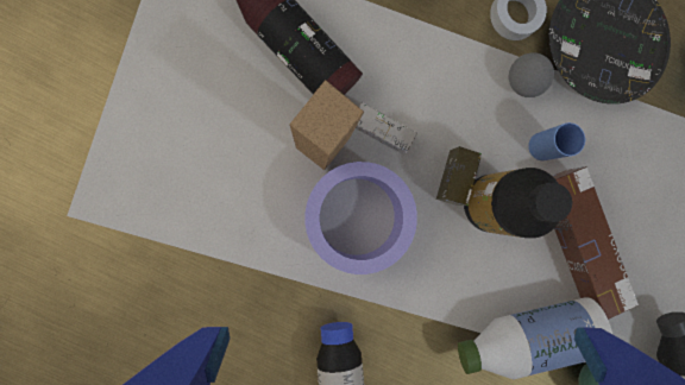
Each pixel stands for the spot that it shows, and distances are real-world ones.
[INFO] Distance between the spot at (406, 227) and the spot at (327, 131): 13.9 cm
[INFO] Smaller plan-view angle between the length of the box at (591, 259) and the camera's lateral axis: 69 degrees
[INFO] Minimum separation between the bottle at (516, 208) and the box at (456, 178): 0.4 cm
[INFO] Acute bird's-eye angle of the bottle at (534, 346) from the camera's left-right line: 11 degrees
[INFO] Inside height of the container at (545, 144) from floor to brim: 5.2 cm
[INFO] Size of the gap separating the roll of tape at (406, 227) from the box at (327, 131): 0.6 cm
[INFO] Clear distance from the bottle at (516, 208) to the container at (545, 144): 3.6 cm
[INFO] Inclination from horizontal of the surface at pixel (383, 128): 0 degrees
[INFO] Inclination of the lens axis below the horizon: 86 degrees
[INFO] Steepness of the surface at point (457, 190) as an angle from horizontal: 0 degrees
